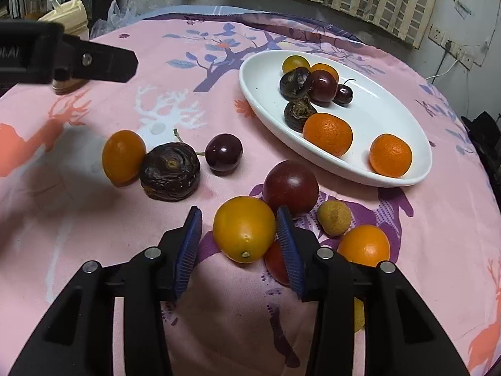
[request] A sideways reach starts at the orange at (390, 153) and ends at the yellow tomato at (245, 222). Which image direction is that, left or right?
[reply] left
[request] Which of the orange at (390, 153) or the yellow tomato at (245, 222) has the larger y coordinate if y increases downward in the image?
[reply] the yellow tomato
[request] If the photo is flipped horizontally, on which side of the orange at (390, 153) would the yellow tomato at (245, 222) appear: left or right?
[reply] right
